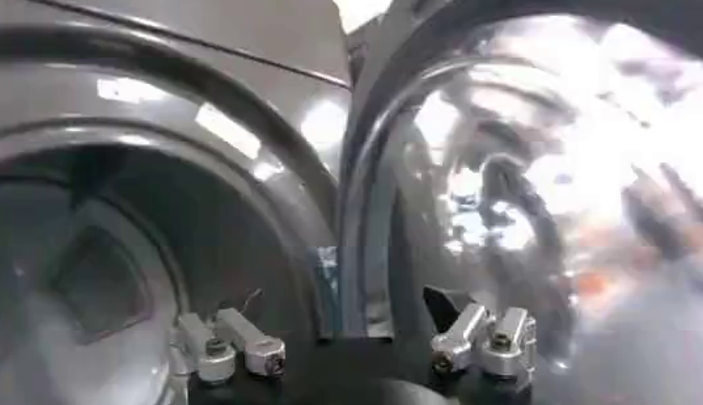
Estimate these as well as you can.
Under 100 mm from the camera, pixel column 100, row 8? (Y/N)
N.
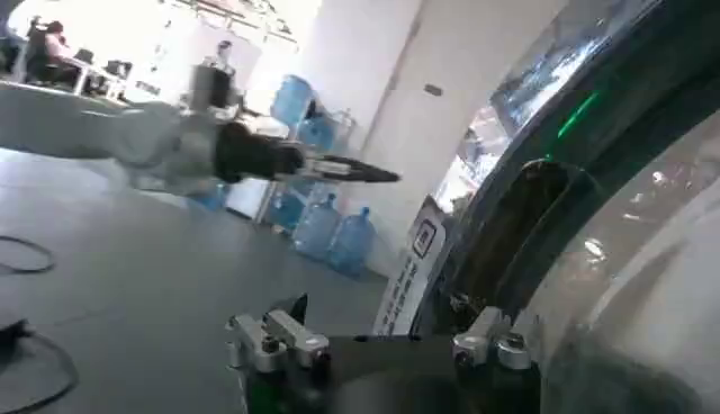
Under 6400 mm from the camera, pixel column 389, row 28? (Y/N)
Y.
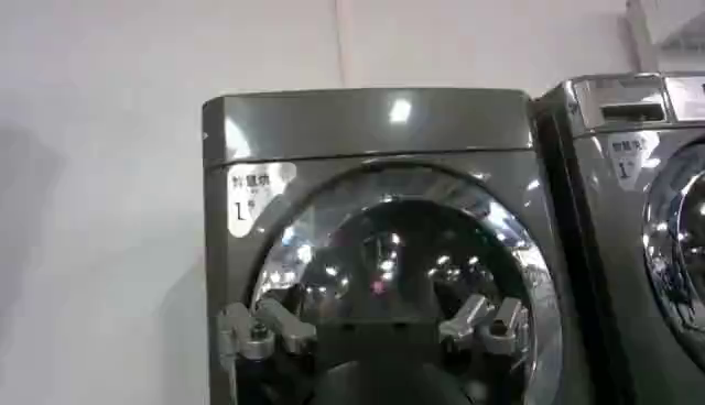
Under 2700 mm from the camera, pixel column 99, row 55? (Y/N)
Y.
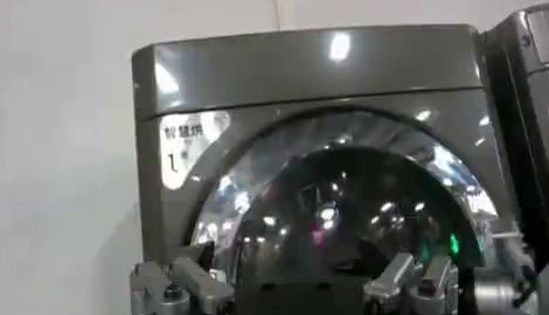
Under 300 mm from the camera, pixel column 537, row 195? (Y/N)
N.
